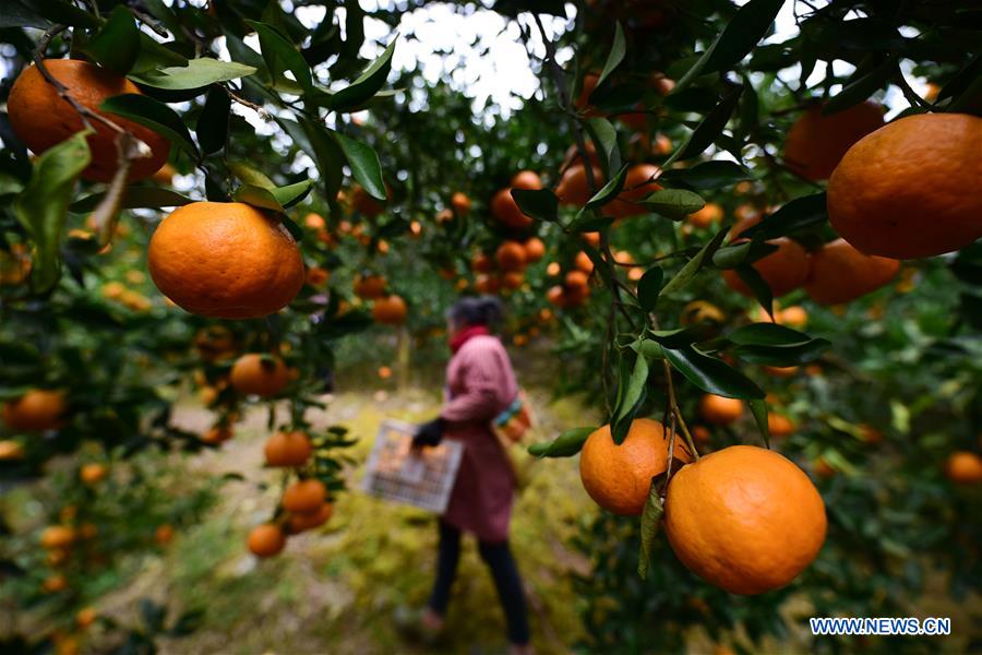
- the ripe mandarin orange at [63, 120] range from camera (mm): 229
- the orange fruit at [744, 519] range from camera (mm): 223
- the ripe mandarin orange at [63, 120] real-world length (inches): 3
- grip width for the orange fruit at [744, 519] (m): 0.08
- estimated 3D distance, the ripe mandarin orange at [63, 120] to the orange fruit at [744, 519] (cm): 37
